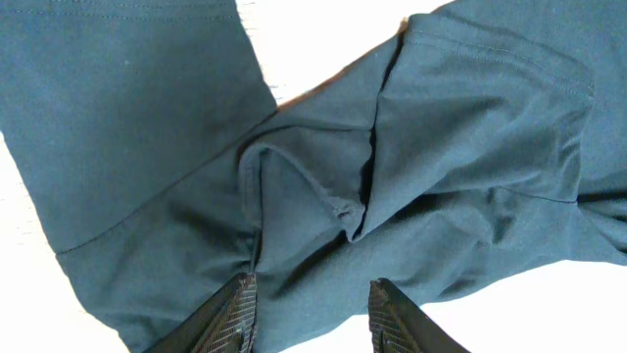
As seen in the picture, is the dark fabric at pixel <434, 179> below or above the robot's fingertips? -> Above.
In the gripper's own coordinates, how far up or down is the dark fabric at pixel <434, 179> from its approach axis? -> 3 cm down.
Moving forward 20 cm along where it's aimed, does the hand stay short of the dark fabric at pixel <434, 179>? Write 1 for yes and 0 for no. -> 0
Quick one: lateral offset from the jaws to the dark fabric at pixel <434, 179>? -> 9 cm right.
